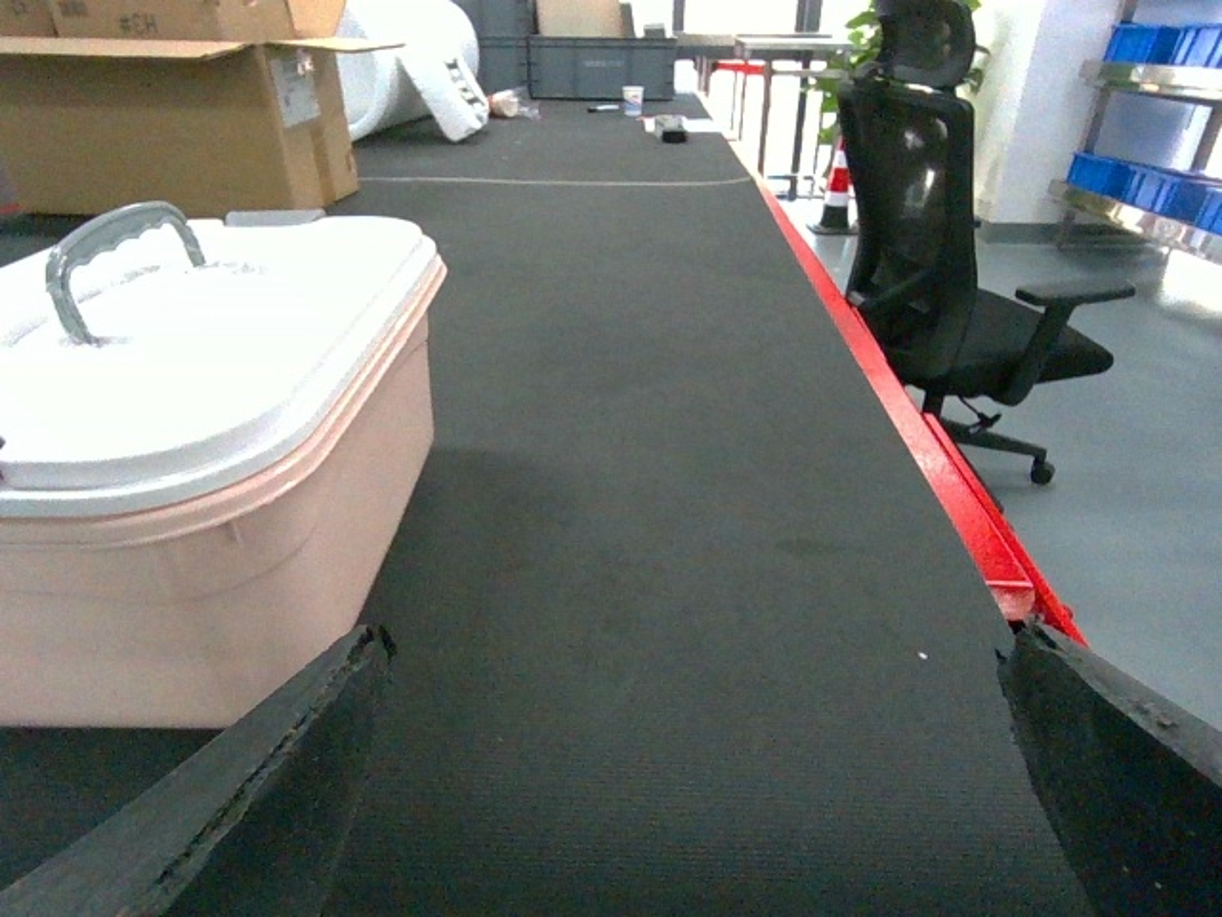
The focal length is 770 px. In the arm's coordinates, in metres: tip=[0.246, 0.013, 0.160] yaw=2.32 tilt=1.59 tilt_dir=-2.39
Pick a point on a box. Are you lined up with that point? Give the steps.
Box: pixel (212, 554)
Going straight down, the gripper lands: below the picture
Offset right in the picture: about -0.159 m
Offset up in the picture: about 0.146 m
Picture right, in the arm's axes = (cos(yaw), sin(yaw)) = (cos(2.32), sin(2.32)) = (-0.681, 0.732)
Picture up, in the arm's axes = (-sin(yaw), cos(yaw)) = (-0.732, -0.681)
Move = offset right * picture right + offset up * picture up = -0.159 * (-0.681, 0.732) + 0.146 * (-0.732, -0.681) = (0.001, -0.216) m
New position = tip + move = (0.246, 0.013) + (0.001, -0.216) = (0.247, -0.203) m
Distance to move = sqrt(0.001^2 + (-0.216)^2) = 0.216 m
Lined up (within 0.02 m)? 0.216 >= 0.02, so no
